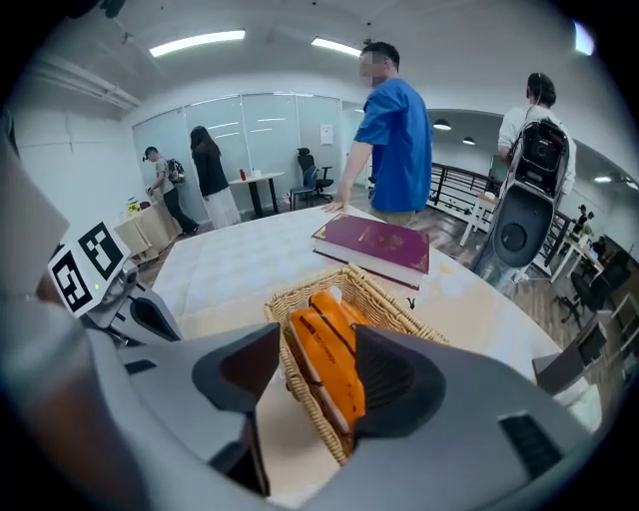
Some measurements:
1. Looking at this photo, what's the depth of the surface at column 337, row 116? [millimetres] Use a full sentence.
Along the camera's viewing axis, the surface at column 337, row 116 is 2892 mm out.
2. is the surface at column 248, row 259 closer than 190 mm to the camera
No
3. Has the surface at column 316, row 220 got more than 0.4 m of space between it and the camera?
Yes
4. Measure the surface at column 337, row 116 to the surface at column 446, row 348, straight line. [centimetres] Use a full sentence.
Taking depth into account, the surface at column 337, row 116 and the surface at column 446, row 348 are 443.3 cm apart.
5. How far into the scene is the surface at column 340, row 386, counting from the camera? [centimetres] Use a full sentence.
The range from the camera to the surface at column 340, row 386 is 12.4 cm.
